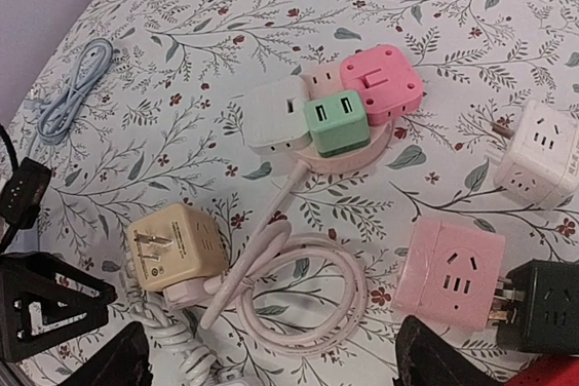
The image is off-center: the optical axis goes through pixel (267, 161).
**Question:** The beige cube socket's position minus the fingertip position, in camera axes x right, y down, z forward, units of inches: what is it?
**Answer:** (-2.6, 0.3, 5.8)

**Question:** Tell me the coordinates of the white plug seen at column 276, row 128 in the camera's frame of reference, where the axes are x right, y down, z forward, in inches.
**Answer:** (0.3, -1.0, 10.8)

